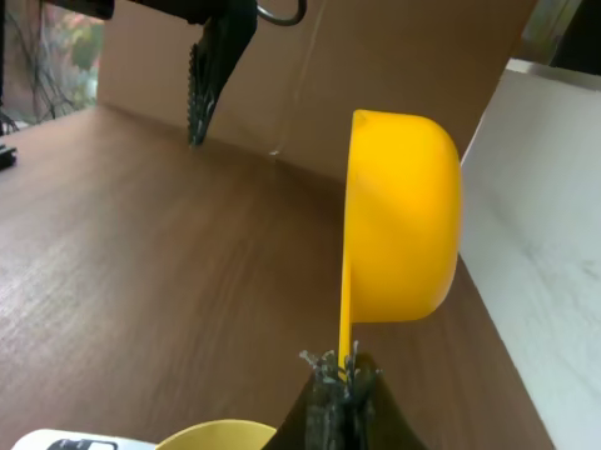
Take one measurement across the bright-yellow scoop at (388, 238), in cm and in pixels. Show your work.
True size: about 3.0 cm
Edges: (345, 237), (458, 242)
Size in the image = sqrt((458 - 345)^2 + (242 - 237)^2) = 113 px
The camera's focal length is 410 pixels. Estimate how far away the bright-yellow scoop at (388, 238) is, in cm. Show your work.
Distance from the camera = focal length * true size / size in the image = 410 * 3.0 / 113 = 10.9 cm
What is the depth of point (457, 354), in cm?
54.5
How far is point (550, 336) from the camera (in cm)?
51.8
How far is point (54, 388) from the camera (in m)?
0.32
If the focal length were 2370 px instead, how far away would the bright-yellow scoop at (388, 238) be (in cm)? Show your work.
Distance from the camera = focal length * true size / size in the image = 2370 * 3.0 / 113 = 62.9 cm
